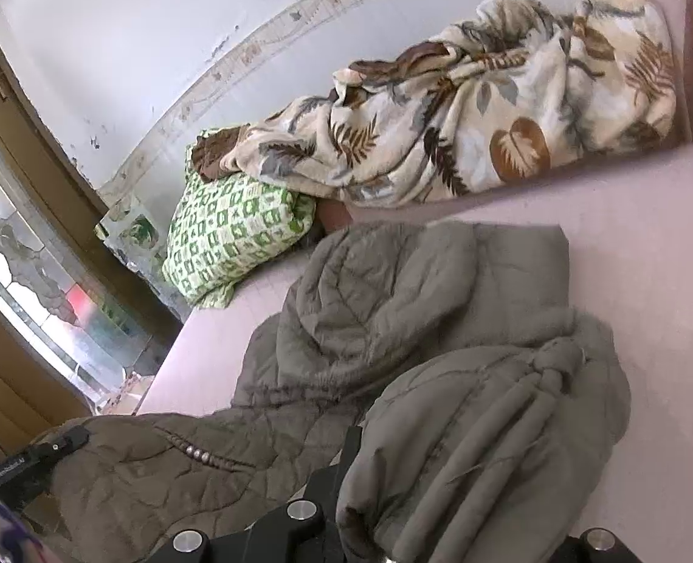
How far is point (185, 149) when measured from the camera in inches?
44.93

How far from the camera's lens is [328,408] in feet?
1.34

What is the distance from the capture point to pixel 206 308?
1004 mm

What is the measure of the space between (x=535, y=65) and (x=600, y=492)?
69.9 centimetres

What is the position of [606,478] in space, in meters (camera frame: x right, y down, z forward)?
(0.202, 0.147, 0.209)

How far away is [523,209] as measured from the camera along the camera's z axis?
579 millimetres

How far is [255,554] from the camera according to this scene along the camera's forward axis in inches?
2.32

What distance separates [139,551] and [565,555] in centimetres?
21.4

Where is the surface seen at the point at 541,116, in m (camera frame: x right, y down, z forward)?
(0.326, -0.304, 0.547)

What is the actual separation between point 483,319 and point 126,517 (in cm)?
33.6

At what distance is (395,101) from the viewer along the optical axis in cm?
71.0

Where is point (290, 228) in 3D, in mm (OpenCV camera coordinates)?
(-116, -112, 770)

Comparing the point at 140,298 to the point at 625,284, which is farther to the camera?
the point at 140,298

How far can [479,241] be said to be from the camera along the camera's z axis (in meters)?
0.44

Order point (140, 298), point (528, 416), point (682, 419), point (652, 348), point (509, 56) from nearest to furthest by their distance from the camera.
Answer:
point (528, 416)
point (682, 419)
point (652, 348)
point (509, 56)
point (140, 298)

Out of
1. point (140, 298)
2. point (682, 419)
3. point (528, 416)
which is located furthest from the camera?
point (140, 298)

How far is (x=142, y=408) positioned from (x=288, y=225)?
0.60 metres

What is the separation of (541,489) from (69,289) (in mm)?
1435

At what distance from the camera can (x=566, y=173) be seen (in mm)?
596

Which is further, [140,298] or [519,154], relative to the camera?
[140,298]

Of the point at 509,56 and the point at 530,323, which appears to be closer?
the point at 530,323

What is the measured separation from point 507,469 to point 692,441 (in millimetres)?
279

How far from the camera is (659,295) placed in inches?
11.86
